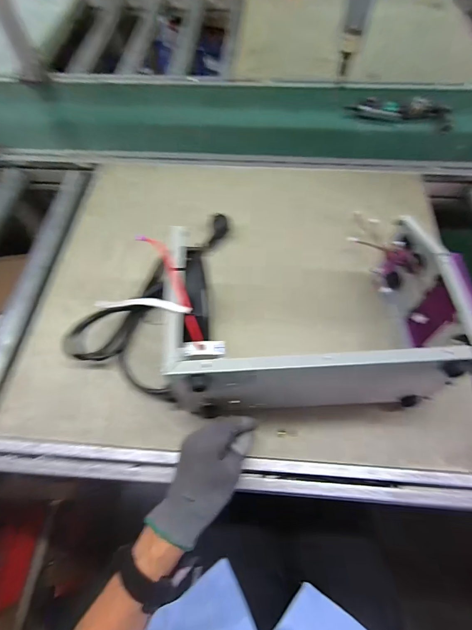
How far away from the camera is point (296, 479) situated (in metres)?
0.427

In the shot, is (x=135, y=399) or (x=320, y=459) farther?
(x=135, y=399)

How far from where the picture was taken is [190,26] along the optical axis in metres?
1.210

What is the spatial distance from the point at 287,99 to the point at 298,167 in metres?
0.261

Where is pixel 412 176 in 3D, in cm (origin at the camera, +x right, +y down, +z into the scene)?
(35.6, -27.3, 67.7)

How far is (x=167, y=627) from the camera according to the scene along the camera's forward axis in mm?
419

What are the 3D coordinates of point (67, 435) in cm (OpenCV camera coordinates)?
(-24.0, 17.5, 46.8)

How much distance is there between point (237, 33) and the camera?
1090mm

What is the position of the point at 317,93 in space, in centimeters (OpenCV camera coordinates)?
(20.4, -54.2, 86.1)

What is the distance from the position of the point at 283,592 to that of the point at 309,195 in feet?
2.404

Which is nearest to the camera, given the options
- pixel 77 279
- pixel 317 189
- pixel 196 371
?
pixel 196 371

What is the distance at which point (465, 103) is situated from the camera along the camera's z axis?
806 mm

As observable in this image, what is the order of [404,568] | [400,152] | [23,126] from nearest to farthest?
[400,152] → [404,568] → [23,126]

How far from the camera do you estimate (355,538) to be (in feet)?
1.538

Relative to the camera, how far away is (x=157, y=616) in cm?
43.2

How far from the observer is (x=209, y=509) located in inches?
13.35

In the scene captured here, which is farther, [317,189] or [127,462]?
[317,189]

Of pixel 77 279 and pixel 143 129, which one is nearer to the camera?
pixel 77 279

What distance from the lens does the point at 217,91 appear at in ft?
3.138

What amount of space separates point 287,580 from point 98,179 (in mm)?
842

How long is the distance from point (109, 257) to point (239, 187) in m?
0.335

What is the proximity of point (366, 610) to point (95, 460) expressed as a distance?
0.438 meters

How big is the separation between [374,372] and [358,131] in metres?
0.684
